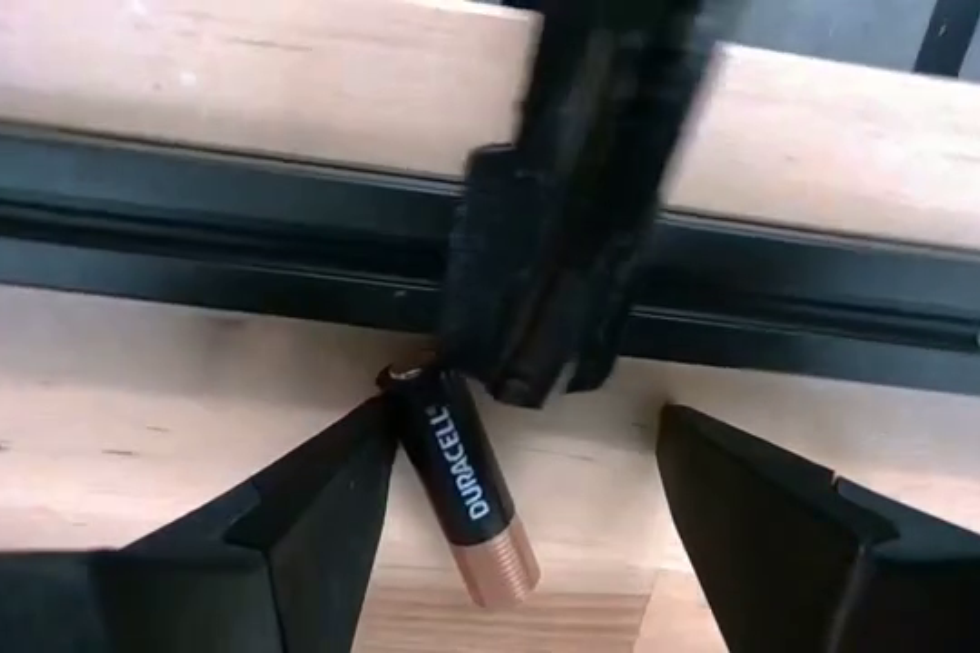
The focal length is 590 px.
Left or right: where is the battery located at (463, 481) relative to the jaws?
Left for the battery located at (463, 481).
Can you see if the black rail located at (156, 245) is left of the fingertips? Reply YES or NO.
YES
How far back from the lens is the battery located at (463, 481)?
The camera is 9.3 cm from the battery located at (463, 481).
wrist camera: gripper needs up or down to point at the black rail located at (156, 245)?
Shift up.
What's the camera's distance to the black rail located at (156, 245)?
The black rail located at (156, 245) sits about 8.4 cm away.
